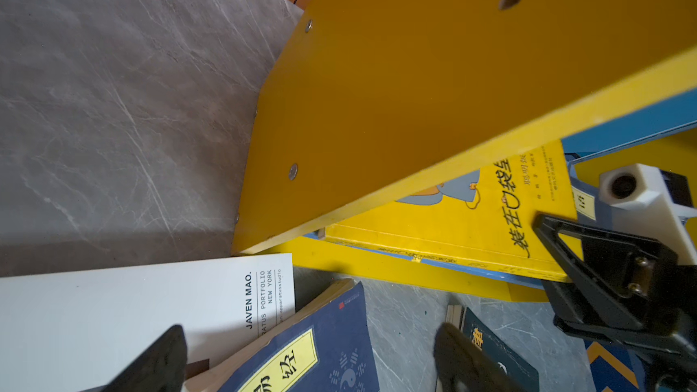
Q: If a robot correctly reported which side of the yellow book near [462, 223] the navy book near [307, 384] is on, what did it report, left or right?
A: left
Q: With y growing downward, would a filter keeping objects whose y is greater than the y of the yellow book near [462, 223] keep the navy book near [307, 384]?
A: yes
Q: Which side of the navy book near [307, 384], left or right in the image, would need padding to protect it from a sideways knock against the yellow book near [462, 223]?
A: right
